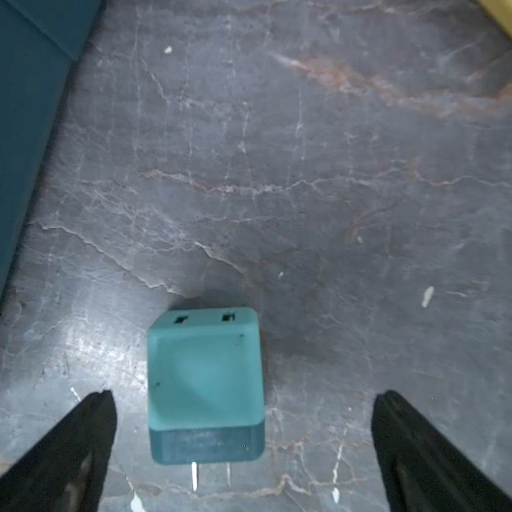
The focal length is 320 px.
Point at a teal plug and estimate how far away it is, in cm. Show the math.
Position in the image: (207, 406)
Edges: (147, 388), (263, 383)
Size in pixels = sqrt((263 - 147)^2 + (388 - 383)^2) = 116 px
True size: about 4.0 cm
Distance from the camera = focal length * true size / size in pixels = 320 * 4.0 / 116 = 11.0 cm
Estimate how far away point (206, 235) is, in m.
0.13
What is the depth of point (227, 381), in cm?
11.0
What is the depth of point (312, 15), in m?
0.13
